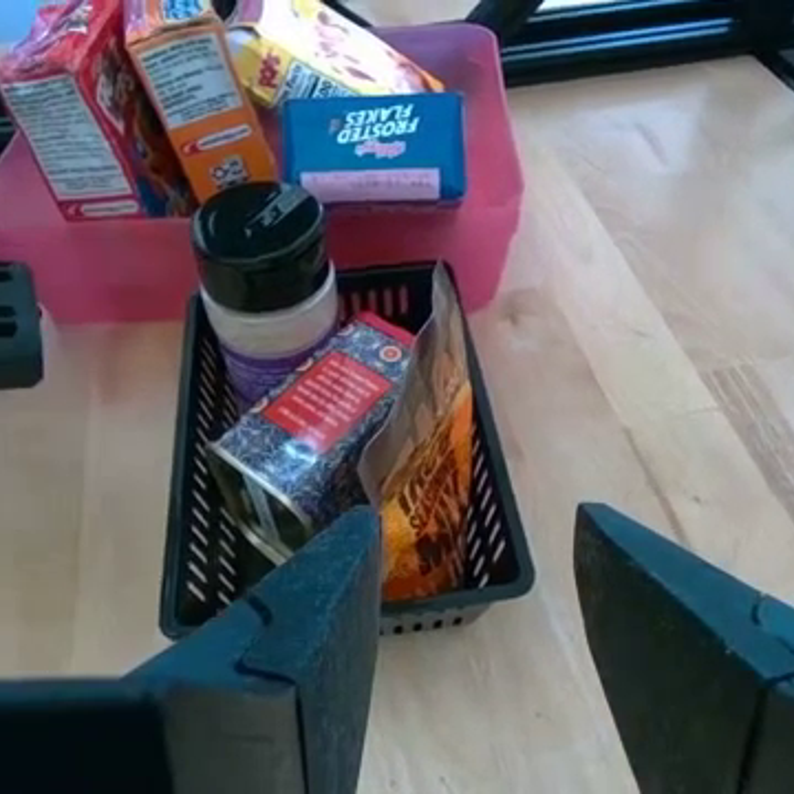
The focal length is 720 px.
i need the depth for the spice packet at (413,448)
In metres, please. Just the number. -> 0.18
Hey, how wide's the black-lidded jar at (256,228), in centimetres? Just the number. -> 4
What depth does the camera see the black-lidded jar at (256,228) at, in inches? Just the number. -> 9
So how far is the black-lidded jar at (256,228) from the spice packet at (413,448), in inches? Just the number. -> 4
